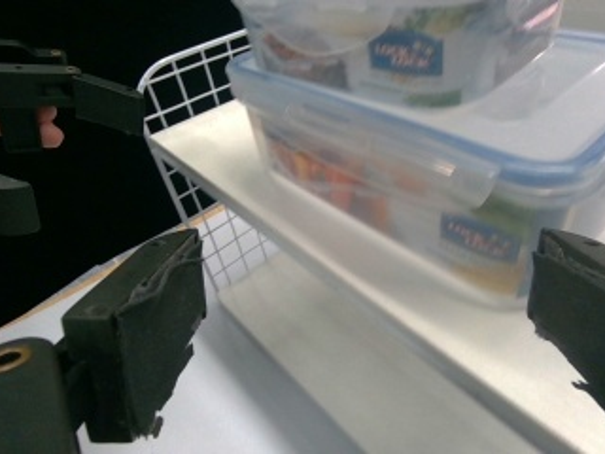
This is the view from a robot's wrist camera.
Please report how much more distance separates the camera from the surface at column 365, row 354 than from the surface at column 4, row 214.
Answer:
20.3 centimetres.
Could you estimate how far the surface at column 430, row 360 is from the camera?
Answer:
About 15.5 centimetres from the camera.
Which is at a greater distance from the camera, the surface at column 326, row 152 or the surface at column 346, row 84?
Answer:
That would be the surface at column 326, row 152.
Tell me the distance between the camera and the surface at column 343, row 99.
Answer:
About 16.1 centimetres from the camera.
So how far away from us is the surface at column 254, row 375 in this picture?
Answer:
About 38.2 centimetres.
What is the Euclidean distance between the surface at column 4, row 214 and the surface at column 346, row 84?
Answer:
approx 13.4 centimetres
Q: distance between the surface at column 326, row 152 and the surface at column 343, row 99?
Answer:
That's roughly 3.2 centimetres.
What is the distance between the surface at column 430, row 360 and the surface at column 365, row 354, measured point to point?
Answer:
Roughly 21.3 centimetres in a straight line.
